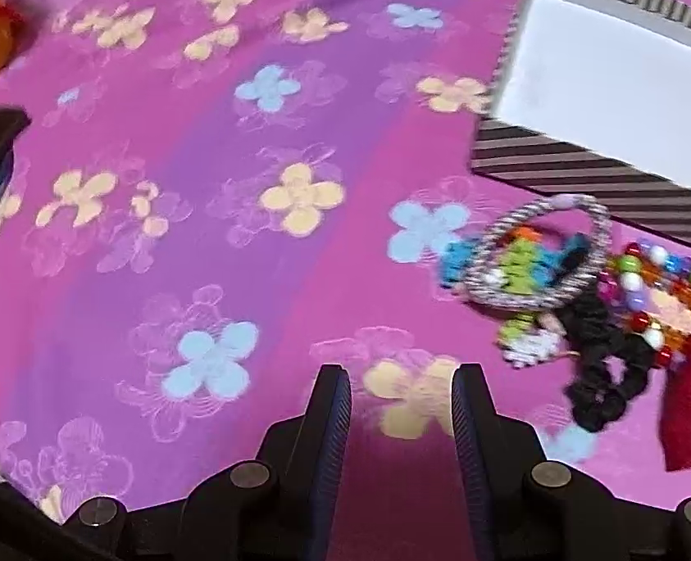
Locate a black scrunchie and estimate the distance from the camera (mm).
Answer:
[608, 373], 173 mm

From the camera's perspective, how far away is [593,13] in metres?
0.325

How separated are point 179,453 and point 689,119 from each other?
13.64 inches

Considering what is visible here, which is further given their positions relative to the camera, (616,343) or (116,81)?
(116,81)

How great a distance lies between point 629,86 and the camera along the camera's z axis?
0.278 metres

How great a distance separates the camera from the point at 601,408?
0.173 metres

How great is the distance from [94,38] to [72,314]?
235mm

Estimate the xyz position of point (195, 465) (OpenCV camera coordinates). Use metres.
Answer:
(-0.058, 0.070, 0.177)

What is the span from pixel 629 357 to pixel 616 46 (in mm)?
252

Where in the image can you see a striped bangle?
[538,250]

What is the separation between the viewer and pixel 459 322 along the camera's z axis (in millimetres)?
203

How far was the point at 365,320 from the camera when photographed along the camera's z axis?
8.07 inches

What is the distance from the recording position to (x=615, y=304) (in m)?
0.194

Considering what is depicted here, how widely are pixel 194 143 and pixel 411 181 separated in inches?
4.71

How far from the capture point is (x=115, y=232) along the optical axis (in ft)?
0.764

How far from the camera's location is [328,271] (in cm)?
21.8

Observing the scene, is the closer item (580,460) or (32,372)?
(580,460)

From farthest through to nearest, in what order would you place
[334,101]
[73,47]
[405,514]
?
[73,47] → [334,101] → [405,514]

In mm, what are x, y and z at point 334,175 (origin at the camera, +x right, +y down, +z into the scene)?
(-6, -52, 245)
